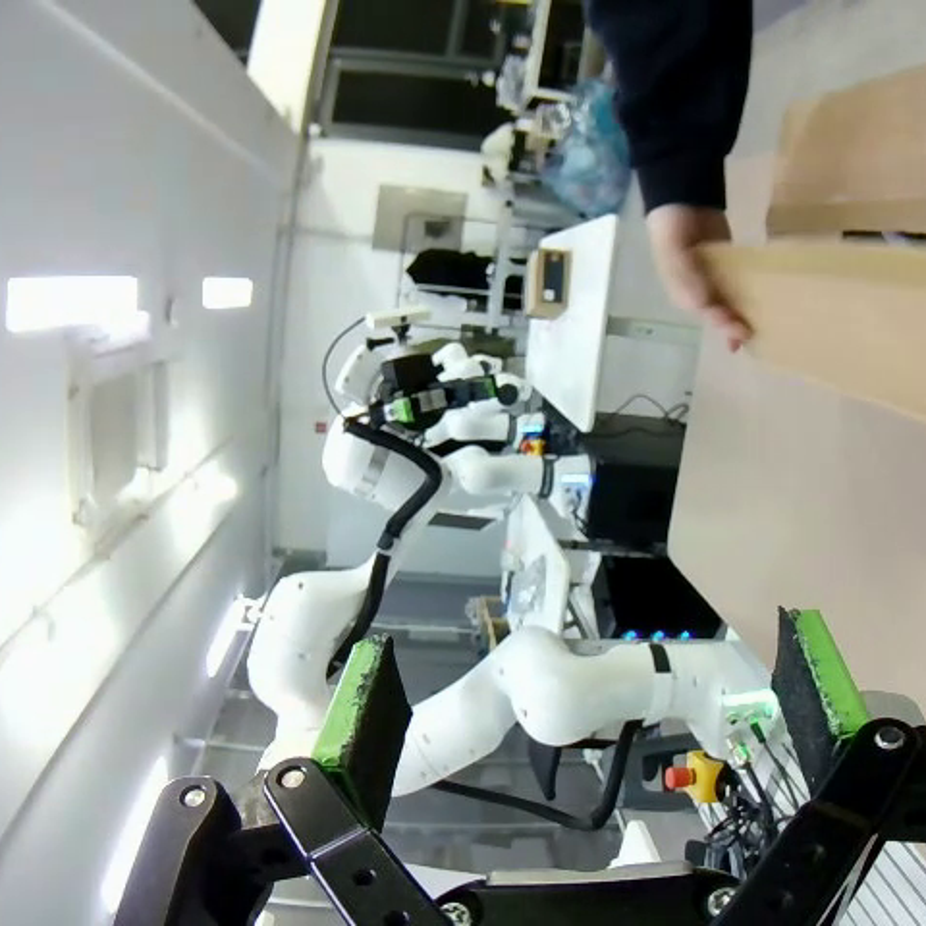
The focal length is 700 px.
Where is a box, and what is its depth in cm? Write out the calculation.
Location: (546, 298)
Edges: (545, 317), (550, 249)
Apparent size = sqrt((550 - 545)**2 + (317 - 249)**2) = 68 px
Real size ~ 21.7 cm
Distance = focal length * real size / apparent size = 700 * 21.7 / 68 = 223.4 cm
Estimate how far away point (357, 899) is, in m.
0.083
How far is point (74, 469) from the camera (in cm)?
242.3
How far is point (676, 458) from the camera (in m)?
2.137
